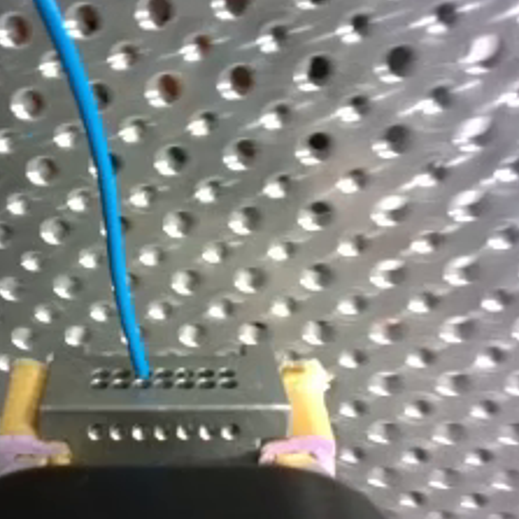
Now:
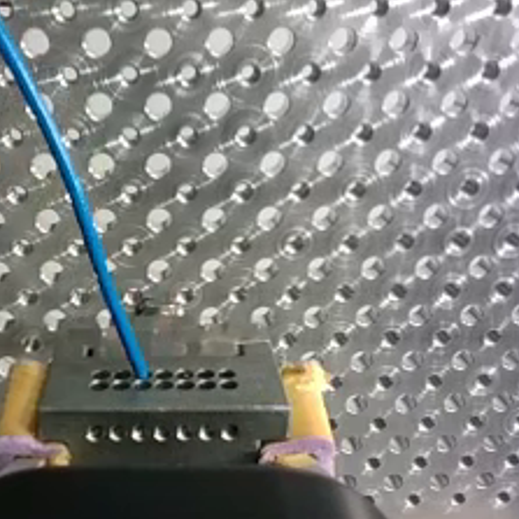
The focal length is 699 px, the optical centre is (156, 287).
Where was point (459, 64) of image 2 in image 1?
out of view
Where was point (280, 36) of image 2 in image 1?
out of view
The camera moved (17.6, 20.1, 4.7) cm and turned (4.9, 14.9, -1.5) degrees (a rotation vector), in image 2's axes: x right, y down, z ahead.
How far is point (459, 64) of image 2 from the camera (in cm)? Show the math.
Match in image 1: out of view, so can't triangulate
Estimated depth ~ 24.7 cm
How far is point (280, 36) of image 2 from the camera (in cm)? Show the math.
Match in image 1: out of view, so can't triangulate
Estimated depth ~ 23.9 cm
